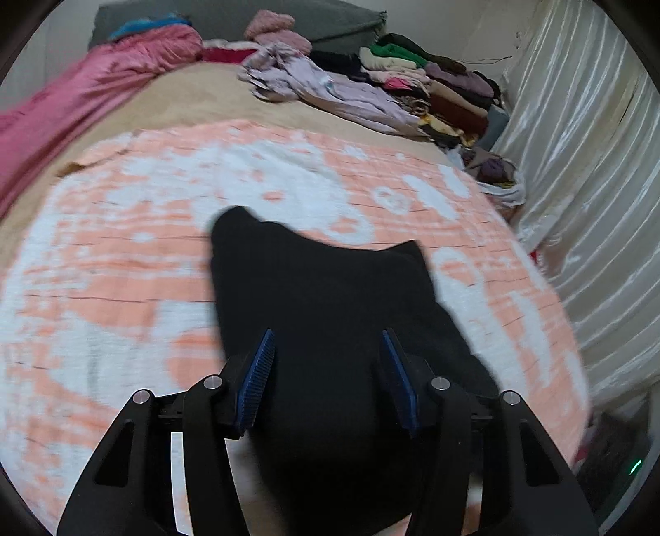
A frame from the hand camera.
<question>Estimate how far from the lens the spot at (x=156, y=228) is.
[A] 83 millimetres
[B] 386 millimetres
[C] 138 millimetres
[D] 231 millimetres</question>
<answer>D</answer>
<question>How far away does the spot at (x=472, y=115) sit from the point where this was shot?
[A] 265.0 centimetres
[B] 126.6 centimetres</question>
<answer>B</answer>
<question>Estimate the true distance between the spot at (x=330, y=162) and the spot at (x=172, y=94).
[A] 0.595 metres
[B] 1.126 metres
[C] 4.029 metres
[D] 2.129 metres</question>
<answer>A</answer>
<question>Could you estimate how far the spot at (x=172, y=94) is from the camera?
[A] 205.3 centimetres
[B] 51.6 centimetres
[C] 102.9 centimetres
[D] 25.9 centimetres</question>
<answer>B</answer>
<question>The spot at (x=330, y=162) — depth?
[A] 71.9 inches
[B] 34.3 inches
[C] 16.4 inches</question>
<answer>C</answer>
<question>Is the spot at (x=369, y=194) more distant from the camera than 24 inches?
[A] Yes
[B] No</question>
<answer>B</answer>
